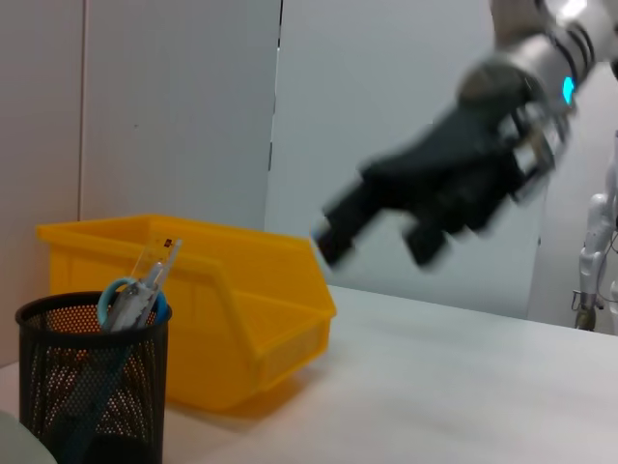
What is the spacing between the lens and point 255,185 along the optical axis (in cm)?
88.2

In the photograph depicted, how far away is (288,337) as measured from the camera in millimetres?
453

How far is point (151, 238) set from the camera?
60.1 cm

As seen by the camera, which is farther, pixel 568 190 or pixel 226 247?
pixel 568 190

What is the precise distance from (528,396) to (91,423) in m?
0.388

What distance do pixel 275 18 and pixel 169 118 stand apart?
0.967ft

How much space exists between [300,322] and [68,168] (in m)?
0.252

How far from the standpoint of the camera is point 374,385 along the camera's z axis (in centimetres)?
52.8

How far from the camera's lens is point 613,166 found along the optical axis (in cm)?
201.7

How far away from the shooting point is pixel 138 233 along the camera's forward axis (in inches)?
23.19

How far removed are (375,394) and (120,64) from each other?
394 millimetres

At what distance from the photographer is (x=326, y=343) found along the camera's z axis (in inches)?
20.64

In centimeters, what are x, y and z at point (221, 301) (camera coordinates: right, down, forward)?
(-5.7, 4.7, 41.7)

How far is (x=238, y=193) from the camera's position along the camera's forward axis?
838 mm

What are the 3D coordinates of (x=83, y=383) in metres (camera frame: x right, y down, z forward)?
(-0.113, 0.077, 0.308)

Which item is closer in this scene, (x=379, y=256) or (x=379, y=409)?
(x=379, y=409)

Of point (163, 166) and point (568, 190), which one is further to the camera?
point (568, 190)
